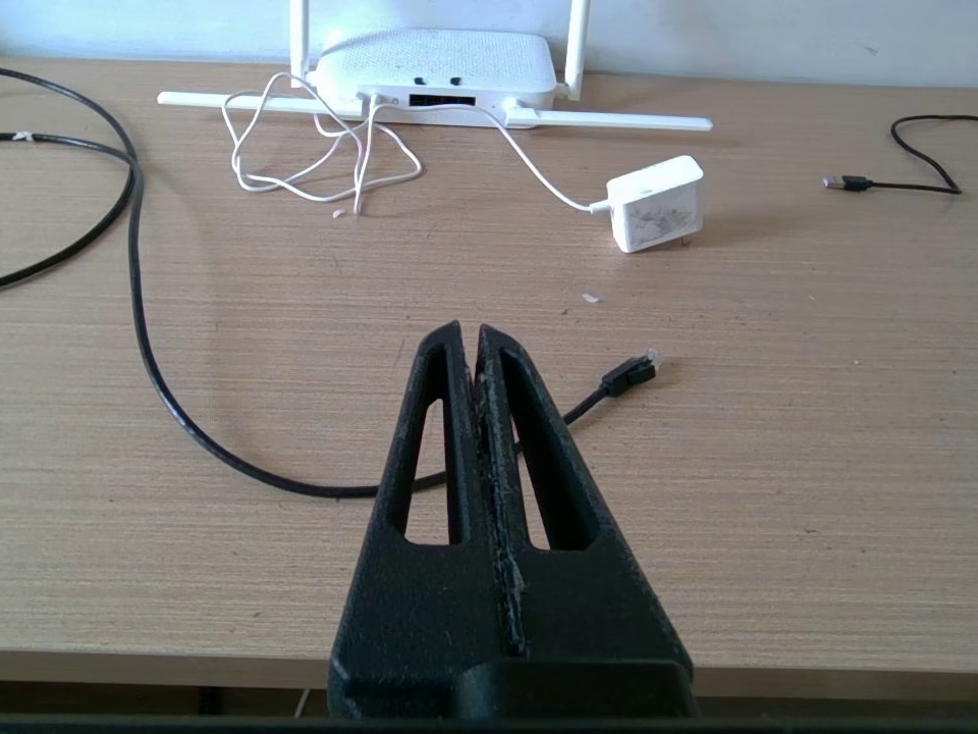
### Does the white adapter near (655, 202) surpass 3 cm in width? Reply YES or NO.
YES

### Is the white router near (435, 73) nearer to the camera than the white adapter near (655, 202), or the other way round?
white adapter

